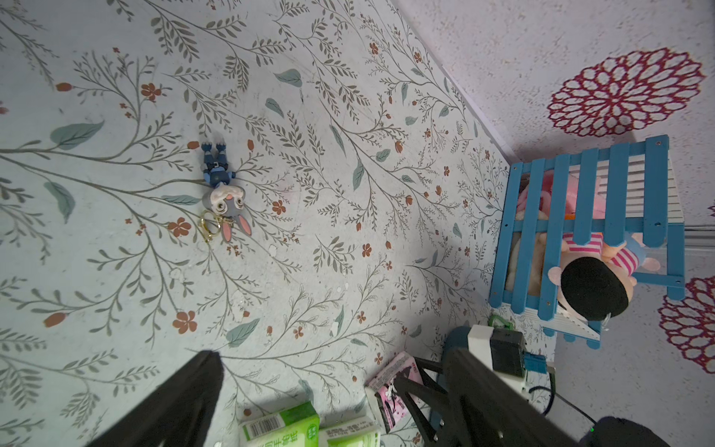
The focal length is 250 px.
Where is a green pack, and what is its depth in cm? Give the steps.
Location: (289, 427)
Opposite edges: (241, 424), (319, 424)
Span in the image = 319 - 241 = 78 px
Physical span ≈ 7.3 cm
Distance = focal length * physical span / span in the image = 250 * 7.3 / 78 = 23.4 cm
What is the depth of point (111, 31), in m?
0.192
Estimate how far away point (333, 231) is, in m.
0.303
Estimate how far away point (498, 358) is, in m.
0.276
